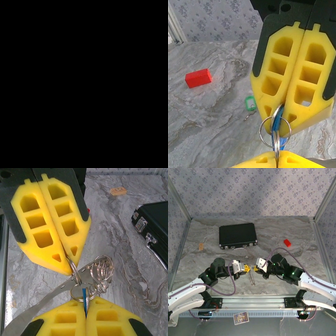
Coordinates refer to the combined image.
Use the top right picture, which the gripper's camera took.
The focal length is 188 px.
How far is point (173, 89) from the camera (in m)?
0.51
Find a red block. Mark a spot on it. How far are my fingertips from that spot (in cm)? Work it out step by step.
Where the fingertips would meet: pixel (275, 162), depth ≈ 9.3 cm
Red block: pixel (198, 77), depth ≈ 48.6 cm
Forward = object depth - fingertip depth = 48.6 - 9.3 = 39.3 cm
Right of the fingertips ≈ -19.6 cm
Down from the fingertips ≈ -7.2 cm
Straight-line distance = √(forward² + right² + down²) = √(39.3² + (-19.6)² + (-7.2)²) = 44.5 cm
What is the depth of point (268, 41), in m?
0.11
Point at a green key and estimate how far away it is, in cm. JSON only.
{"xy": [250, 103], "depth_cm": 41.4}
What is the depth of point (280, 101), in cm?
10.7
